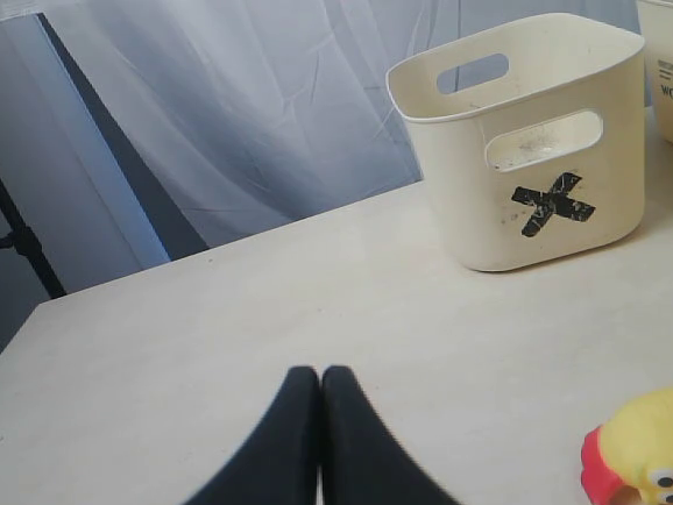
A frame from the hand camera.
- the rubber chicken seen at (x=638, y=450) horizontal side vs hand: right
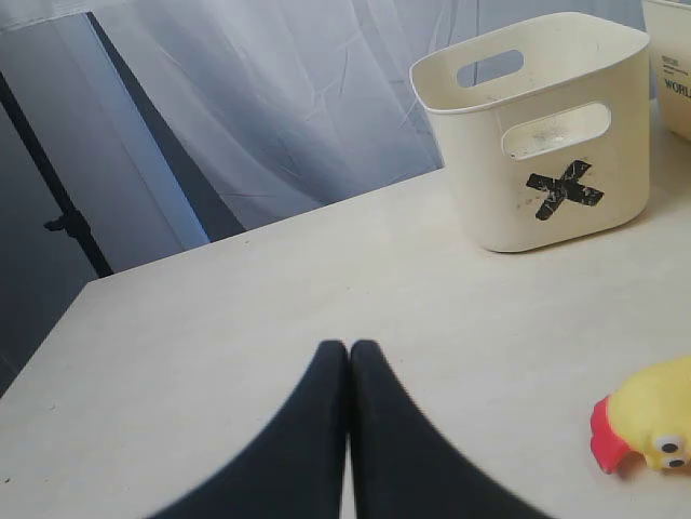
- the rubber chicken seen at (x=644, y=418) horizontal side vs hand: right
